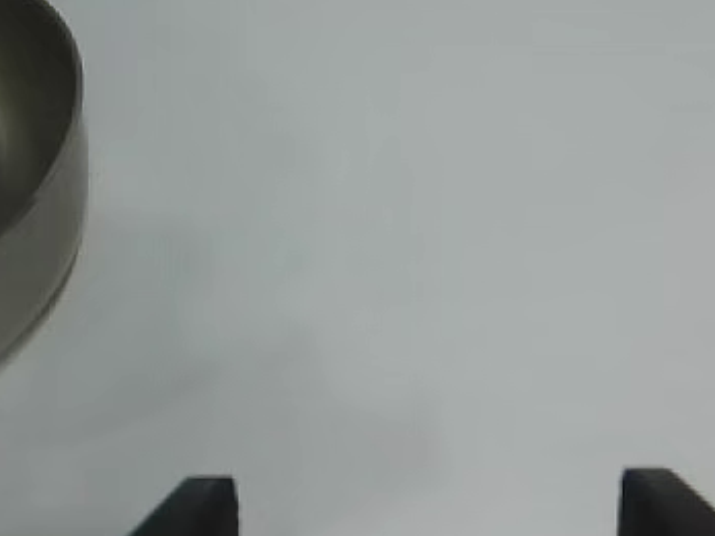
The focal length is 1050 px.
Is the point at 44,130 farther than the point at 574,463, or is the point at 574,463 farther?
the point at 44,130

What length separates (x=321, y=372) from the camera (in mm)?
399

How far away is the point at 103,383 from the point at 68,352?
22 mm

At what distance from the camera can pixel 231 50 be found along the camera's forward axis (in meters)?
0.532

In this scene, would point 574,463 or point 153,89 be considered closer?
point 574,463

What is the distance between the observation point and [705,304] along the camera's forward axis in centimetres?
40.2

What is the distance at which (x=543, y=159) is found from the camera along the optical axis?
0.463 meters

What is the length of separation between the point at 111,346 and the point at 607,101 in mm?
246

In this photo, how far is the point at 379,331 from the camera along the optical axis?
0.409 meters

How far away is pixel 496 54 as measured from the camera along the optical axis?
51.2 cm

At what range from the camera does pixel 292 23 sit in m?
0.542

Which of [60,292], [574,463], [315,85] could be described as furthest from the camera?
[315,85]

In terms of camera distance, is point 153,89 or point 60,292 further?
point 153,89

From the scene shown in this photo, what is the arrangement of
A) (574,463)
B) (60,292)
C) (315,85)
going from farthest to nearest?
(315,85) > (60,292) > (574,463)

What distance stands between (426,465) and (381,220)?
0.120m

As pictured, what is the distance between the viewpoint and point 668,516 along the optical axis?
10.2 centimetres

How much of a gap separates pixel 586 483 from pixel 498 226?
0.406 ft

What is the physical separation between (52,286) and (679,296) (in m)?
0.240

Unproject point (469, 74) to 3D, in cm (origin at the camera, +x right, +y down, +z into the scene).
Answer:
(5.4, -9.3, 50.4)

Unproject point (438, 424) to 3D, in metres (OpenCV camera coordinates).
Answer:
(0.029, 0.057, 0.379)

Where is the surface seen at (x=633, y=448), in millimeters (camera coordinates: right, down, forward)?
(97, 63, 365)

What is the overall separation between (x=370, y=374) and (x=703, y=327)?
12.8 centimetres

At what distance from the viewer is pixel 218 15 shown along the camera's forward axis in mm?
553
